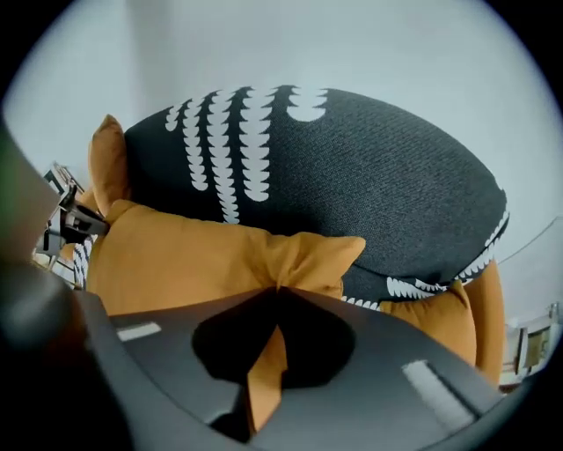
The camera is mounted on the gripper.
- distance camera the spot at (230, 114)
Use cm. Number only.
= 15.2
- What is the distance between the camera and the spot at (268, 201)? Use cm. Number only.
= 21.7
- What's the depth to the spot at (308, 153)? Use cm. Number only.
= 15.4
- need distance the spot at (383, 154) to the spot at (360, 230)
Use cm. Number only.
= 11.4
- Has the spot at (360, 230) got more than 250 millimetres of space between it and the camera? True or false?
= False
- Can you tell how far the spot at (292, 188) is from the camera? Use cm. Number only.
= 18.9
